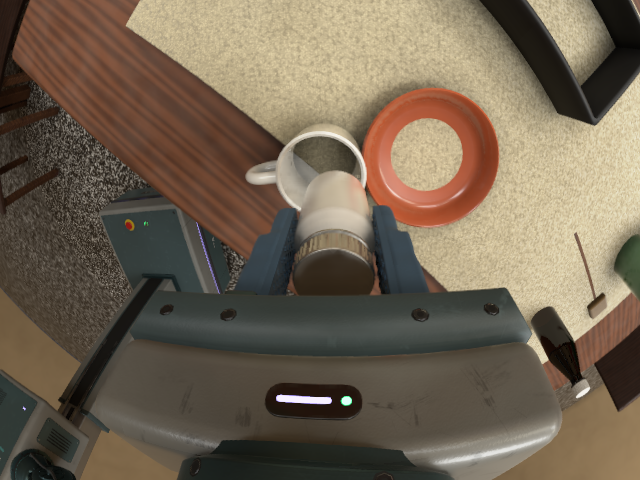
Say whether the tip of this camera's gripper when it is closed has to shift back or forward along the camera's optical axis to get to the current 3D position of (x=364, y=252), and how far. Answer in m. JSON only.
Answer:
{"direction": "back", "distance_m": 0.046}

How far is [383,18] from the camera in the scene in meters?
0.204

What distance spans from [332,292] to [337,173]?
0.085 m

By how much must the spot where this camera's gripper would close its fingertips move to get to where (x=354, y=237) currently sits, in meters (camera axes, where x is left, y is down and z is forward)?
(-0.006, 0.009, -0.038)

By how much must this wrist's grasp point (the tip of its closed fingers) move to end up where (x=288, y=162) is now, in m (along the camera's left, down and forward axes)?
(0.038, -0.063, 0.102)

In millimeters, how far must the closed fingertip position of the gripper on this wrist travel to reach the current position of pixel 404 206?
154

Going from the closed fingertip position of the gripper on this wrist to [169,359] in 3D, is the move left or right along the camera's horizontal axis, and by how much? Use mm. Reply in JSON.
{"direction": "left", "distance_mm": 45}

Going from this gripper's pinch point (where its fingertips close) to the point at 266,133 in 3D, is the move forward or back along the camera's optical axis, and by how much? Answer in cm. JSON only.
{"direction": "forward", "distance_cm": 11.7}

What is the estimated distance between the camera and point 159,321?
0.071m

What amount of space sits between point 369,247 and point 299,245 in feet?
0.111

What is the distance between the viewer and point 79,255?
4.690 feet

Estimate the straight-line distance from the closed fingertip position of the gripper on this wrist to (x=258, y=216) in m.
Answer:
0.188

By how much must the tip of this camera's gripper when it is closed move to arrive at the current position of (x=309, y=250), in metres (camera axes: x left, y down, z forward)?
(0.013, 0.014, -0.047)

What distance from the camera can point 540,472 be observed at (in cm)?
198.2

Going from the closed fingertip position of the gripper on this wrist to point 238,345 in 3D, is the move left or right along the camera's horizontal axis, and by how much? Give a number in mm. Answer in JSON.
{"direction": "left", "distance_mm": 28}

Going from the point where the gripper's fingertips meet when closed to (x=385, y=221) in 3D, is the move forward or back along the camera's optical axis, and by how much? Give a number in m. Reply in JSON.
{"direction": "back", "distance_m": 0.025}

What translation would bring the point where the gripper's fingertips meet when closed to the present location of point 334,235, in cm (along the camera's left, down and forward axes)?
(0.3, 0.8, -4.4)

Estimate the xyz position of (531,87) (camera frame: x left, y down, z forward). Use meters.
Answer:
(-0.222, -0.160, 0.215)

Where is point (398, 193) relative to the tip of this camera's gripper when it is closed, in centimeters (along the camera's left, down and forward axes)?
(-7.3, -3.8, 12.8)

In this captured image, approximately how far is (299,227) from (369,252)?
3.7 centimetres
